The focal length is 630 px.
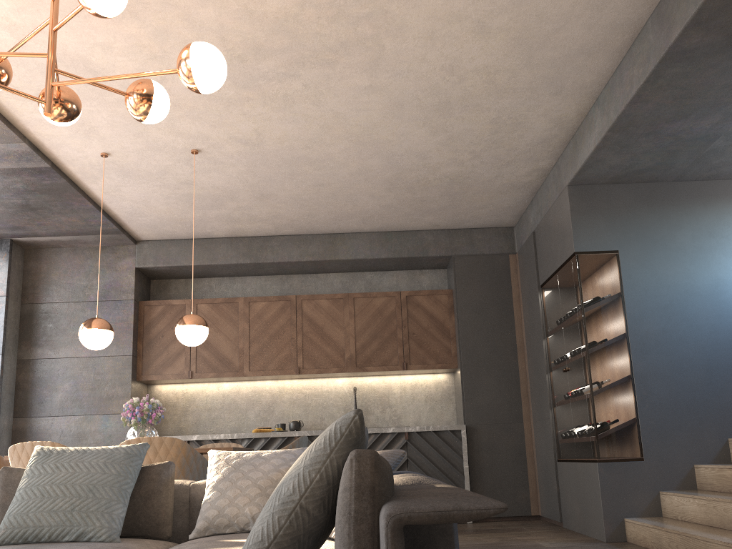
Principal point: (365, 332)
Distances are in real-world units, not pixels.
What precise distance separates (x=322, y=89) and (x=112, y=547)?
121 inches

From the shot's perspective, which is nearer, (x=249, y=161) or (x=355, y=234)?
(x=249, y=161)

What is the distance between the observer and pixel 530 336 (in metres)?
6.31

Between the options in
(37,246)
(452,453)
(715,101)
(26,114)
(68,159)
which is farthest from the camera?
(37,246)

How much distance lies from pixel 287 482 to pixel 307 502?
0.25ft

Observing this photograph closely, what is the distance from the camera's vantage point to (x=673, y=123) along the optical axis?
4173mm

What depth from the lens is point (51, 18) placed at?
2.58 metres

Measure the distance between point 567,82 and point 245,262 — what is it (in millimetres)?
3779

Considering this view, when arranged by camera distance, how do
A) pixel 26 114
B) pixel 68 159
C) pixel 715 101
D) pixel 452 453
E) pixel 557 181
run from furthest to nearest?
pixel 452 453 > pixel 557 181 > pixel 68 159 > pixel 26 114 > pixel 715 101

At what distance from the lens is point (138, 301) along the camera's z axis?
6794mm

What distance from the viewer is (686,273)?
4942 millimetres

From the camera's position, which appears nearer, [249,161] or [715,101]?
[715,101]

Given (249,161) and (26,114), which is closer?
(26,114)

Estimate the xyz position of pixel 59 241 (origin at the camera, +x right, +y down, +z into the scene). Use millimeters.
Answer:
(-3198, -951, 6591)

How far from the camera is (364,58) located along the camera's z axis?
12.6 ft

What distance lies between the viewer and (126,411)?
4.49 m

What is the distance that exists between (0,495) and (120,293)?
417 centimetres

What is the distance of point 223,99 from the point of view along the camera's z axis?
13.9 feet

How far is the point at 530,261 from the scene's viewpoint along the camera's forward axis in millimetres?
6201

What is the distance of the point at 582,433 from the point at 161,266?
453cm

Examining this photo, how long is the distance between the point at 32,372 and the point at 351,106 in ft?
14.6

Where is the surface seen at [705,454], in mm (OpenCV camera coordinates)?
(2509, 907, 4670)

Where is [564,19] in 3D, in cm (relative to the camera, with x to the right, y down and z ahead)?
(112, -177, 358)
